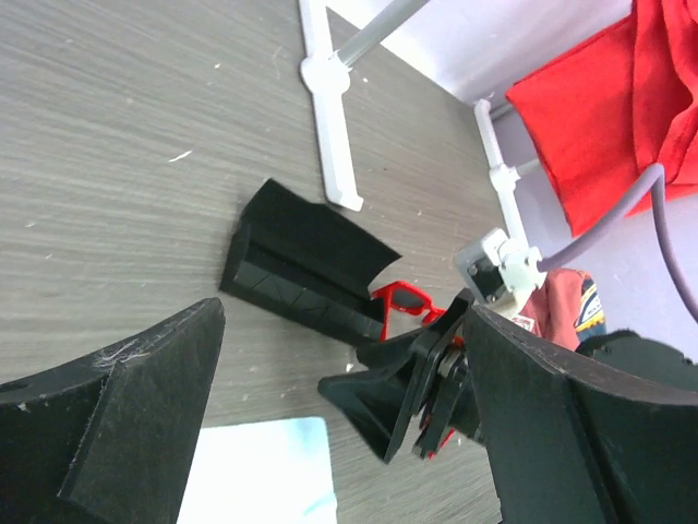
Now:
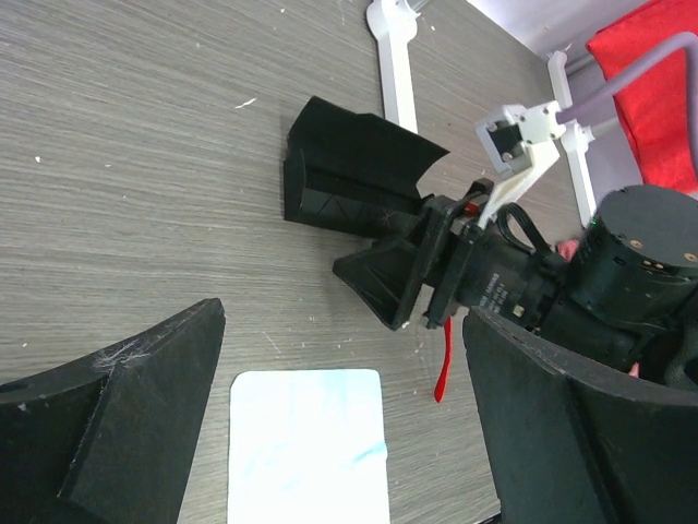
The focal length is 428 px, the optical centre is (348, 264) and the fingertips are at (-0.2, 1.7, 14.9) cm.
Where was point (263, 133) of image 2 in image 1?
[198, 185]
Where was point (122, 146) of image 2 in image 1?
[46, 205]
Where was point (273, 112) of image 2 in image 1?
[208, 164]
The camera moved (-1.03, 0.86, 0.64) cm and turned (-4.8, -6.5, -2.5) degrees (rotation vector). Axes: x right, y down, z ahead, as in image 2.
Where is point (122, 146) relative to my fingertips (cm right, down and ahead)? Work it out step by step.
Same point in image 1: (46, 205)
Lens distortion: small
With the camera's turn undone = (46, 205) rotated by (4.8, 6.5, 2.5) degrees = (113, 162)
Shift in y = 162 - 146 = 16 px
Pixels from centre = 162 - 264 = -102 px
Depth = (focal length × move down - pixels from centre × move ahead) / shift = (428 × 0.86 - (-102) × 0.64) / 16 = (368.08 - (-65.28)) / 16 = 433.36 / 16 = 27.1 cm
Right of the camera ≈ -14.5 cm
Down from the camera ≈ -7.5 cm
From the fingertips = (right, down, depth) - fingertips = (-14.5, -7.5, 27.1) - (-0.2, 1.7, 14.9) = (-14.3, -9.2, 12.2) cm
Would closing now pinch that exact spot? no
